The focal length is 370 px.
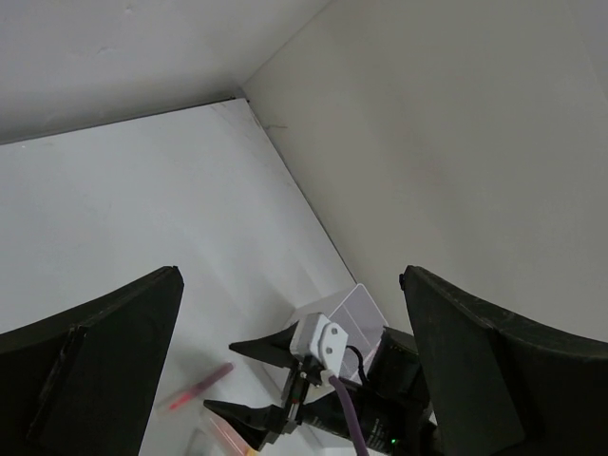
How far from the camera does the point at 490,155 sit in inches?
26.75

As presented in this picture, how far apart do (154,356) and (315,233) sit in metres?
0.69

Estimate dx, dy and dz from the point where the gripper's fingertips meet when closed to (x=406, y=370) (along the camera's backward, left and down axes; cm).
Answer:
(-20.5, -10.1, 11.5)

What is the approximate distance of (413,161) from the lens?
737 mm

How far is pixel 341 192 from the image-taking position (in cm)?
82.5

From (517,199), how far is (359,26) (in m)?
0.44

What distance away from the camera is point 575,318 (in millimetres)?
737

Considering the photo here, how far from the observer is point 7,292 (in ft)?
1.07

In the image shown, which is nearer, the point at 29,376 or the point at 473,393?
the point at 29,376

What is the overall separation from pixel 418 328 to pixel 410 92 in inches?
25.57

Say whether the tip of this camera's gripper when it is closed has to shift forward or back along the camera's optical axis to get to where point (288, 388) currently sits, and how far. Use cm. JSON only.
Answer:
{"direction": "forward", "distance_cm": 20.8}

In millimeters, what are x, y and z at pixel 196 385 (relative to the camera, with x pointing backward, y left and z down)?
(-438, 131, 180)

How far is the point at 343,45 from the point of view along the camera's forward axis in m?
0.70

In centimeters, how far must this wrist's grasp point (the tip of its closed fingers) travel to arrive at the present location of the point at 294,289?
52.7

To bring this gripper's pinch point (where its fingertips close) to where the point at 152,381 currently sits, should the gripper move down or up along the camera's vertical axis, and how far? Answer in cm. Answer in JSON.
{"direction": "down", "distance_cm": 3.3}

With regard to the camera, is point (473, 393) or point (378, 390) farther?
point (378, 390)

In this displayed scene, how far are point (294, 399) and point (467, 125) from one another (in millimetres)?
572

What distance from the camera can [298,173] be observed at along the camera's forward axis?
847 millimetres

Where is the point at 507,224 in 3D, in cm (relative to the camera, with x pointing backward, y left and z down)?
(-71.6, -39.0, -1.7)

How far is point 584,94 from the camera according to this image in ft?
1.94

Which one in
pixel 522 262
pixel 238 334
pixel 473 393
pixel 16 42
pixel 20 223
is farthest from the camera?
pixel 522 262

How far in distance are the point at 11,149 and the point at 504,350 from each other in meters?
0.47

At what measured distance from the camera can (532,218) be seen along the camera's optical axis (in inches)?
27.32

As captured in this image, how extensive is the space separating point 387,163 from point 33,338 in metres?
0.74

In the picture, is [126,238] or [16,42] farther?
[126,238]

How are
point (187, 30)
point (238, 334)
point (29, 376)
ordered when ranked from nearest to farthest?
point (29, 376) → point (187, 30) → point (238, 334)

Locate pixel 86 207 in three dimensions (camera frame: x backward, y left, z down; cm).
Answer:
(-41.6, 24.8, -2.9)
